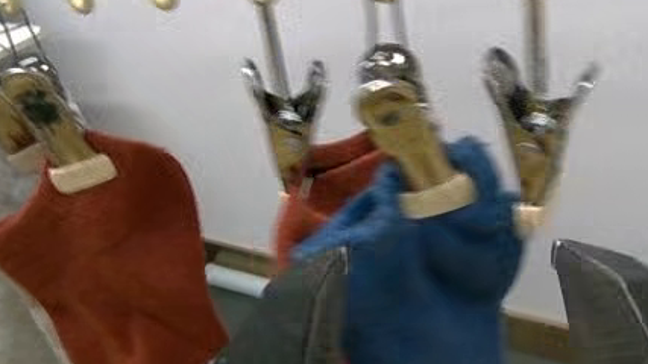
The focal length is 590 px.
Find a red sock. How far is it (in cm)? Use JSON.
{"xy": [106, 255], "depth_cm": 25.8}
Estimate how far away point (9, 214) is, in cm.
24.9
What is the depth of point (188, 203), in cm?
27.5
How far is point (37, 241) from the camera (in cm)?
24.5
